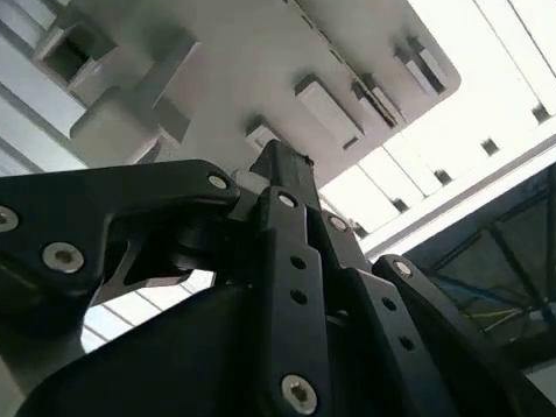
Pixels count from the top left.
Need the farther of the spot at pixel column 96, row 140 and the spot at pixel column 431, row 241 from the camera. The spot at pixel column 431, row 241.
The spot at pixel column 149, row 178 — depth? Give it in centimetres. 10.4 centimeters.
I need to know: is the spot at pixel column 197, row 134 nearer the camera than the spot at pixel column 226, row 303 is? Nope.
